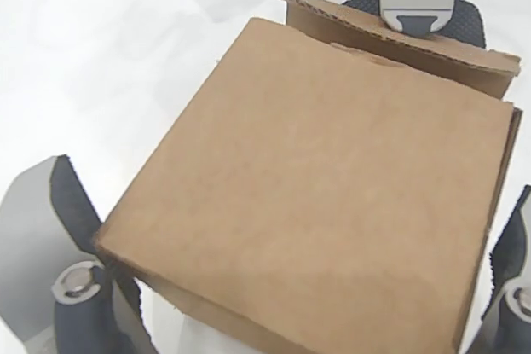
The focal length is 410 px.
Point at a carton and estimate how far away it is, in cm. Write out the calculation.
Location: (337, 174)
Opposite edges: (160, 142), (487, 242)
Size in the image = √((487 − 160)² + (242 − 142)²) = 342 px
Actual size ≈ 8.4 cm
Depth = focal length × actual size ÷ size in the image = 410 × 8.4 ÷ 342 = 10.1 cm
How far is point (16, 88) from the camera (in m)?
0.21
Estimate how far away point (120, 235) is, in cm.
9.4
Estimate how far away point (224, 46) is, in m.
0.23
